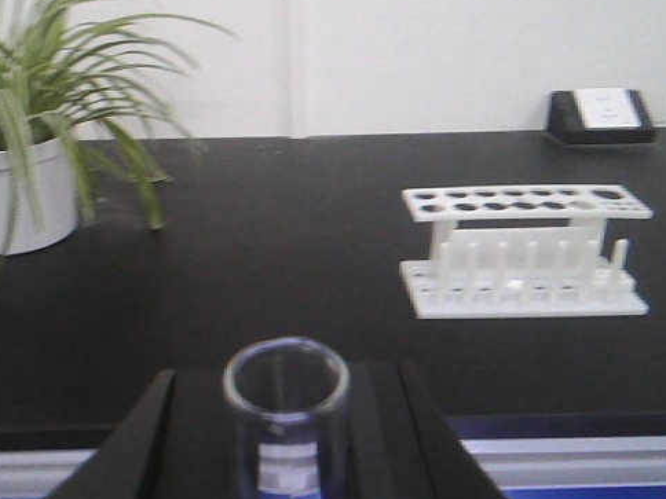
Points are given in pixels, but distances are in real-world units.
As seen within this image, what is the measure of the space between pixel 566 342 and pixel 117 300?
43.1 cm

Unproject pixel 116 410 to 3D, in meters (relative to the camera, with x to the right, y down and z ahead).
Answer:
(-0.171, 0.128, 0.527)

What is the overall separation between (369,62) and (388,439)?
1.101m

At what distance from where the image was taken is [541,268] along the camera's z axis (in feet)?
2.282

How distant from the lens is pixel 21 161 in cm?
61.4

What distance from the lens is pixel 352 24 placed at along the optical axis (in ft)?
3.656

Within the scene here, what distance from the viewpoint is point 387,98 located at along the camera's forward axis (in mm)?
1175

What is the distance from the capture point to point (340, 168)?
3.410ft

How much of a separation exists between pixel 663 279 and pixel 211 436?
741mm

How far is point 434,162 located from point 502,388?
1.835 ft

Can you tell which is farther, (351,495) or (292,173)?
(292,173)

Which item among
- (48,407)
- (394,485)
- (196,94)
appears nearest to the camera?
(394,485)

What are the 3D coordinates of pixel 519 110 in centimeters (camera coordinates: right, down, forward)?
(32.4, -24.2, 120.8)

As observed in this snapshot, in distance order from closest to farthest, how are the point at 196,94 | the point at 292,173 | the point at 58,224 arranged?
the point at 58,224 → the point at 292,173 → the point at 196,94

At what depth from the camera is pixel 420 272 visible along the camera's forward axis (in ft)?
2.392

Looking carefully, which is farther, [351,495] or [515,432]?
[515,432]

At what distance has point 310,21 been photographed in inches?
43.52

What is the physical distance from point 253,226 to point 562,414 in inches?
17.41

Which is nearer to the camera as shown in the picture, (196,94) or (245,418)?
(245,418)

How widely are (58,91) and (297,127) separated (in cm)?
49.9

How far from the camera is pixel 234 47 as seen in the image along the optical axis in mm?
1112

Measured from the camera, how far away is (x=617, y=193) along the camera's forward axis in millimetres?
709

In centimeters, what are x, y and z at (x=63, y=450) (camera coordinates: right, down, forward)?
(-21.0, 15.7, 51.8)
